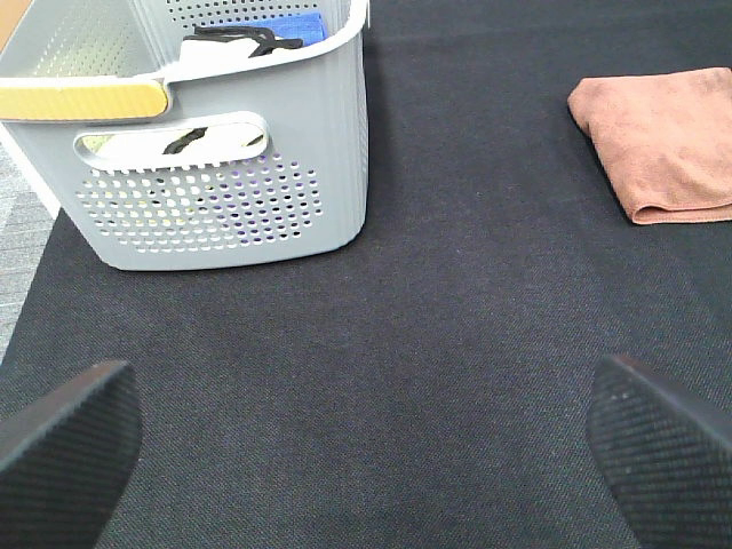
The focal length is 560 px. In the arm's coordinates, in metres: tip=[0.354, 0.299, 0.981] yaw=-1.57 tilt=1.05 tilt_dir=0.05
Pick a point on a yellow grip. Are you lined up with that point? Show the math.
Yellow grip: pixel (86, 97)
Going straight down, the gripper lands: below the image
Offset right in the image ≈ -0.161 m
Offset up in the image ≈ 0.217 m
Image right, in the arm's axes = (cos(yaw), sin(yaw)) = (cos(-1.57), sin(-1.57)) = (0.001, -1.000)
Image up, in the arm's axes = (-sin(yaw), cos(yaw)) = (1.000, 0.001)
Move = offset right × image right + offset up × image up = -0.161 × (0.001, -1.000) + 0.217 × (1.000, 0.001) = (0.217, 0.161) m
Target = tip + move = (0.354, 0.299) + (0.217, 0.161) = (0.571, 0.460) m
Distance to move = √(0.217² + 0.161²) = 0.270 m
Lined up (within 0.02 m)? 0.270 ≥ 0.02, so no
